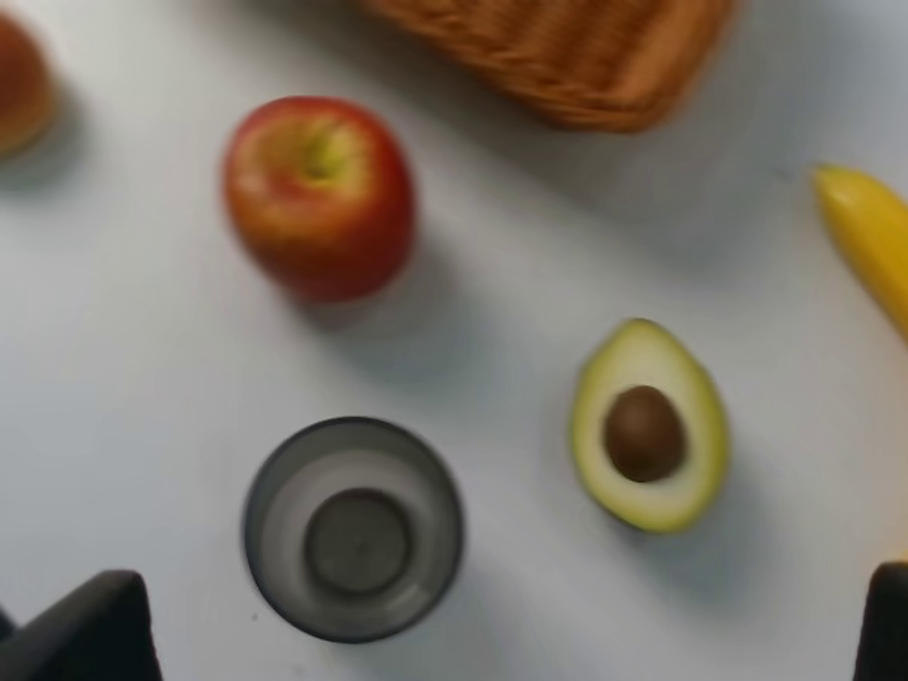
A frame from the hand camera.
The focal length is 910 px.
Please say distance from gripper finger tip until the orange-red fruit at (x=21, y=82). A rough figure will do. Spell it out.
Answer: thirty-four centimetres
